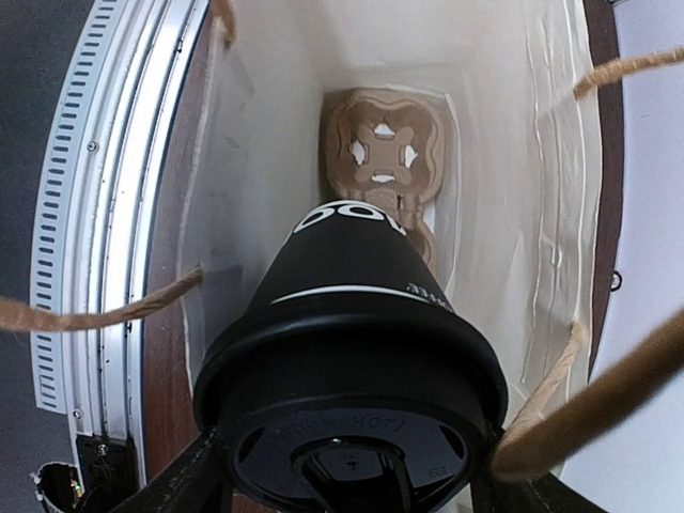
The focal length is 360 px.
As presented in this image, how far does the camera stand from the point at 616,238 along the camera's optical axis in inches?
20.72

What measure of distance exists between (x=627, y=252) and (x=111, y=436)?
2.749ft

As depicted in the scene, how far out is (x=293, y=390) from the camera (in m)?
0.068

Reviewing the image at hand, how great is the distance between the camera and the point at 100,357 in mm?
294

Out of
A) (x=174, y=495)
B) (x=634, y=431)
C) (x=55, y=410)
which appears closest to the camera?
(x=174, y=495)

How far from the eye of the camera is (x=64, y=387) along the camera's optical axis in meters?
0.280

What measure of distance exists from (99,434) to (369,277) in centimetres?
39.3

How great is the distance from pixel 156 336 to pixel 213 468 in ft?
0.946

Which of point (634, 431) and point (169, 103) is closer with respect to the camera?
point (169, 103)

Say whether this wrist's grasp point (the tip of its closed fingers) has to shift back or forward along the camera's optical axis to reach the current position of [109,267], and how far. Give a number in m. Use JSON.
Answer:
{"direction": "forward", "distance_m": 0.201}

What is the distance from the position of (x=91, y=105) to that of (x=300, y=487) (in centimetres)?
36.3

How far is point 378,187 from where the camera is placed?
37.2 cm

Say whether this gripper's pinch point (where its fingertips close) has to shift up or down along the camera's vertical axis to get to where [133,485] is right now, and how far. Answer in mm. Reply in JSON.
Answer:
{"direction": "down", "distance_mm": 214}

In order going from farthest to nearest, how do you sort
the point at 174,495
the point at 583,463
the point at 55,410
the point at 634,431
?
the point at 583,463 > the point at 634,431 > the point at 55,410 > the point at 174,495

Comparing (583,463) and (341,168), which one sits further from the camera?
(583,463)

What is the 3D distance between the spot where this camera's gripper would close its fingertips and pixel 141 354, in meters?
0.302

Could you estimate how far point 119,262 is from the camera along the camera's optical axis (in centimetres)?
29.6

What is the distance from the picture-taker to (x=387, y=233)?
13.5 cm

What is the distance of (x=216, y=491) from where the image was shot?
7.3 cm

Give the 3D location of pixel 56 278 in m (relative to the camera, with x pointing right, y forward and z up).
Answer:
(-0.283, 0.273, -0.024)

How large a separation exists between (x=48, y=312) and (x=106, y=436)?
0.147 m

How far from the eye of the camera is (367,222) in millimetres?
141

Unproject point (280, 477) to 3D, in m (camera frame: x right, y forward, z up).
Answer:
(-0.018, 0.083, -0.059)

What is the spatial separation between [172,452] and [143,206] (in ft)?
0.862

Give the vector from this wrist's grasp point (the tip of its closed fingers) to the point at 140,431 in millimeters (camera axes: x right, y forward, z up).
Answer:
(-223, 220, -135)

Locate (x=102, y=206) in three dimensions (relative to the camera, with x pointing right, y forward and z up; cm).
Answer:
(-23.0, 28.5, 4.4)
